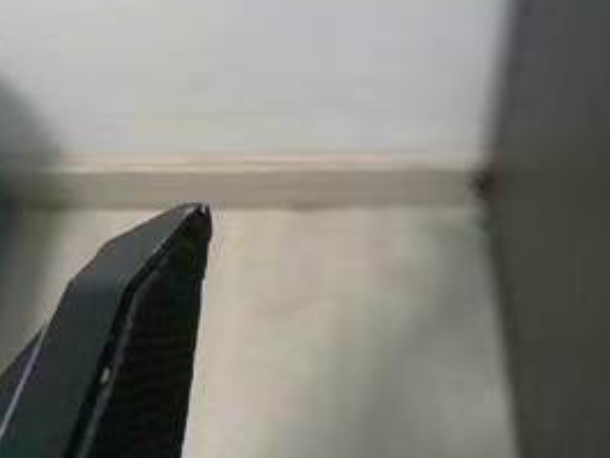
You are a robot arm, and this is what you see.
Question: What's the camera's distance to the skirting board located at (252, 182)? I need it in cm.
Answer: That's 89.9 centimetres.

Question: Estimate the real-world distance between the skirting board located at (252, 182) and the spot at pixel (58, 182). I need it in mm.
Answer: About 180 millimetres.

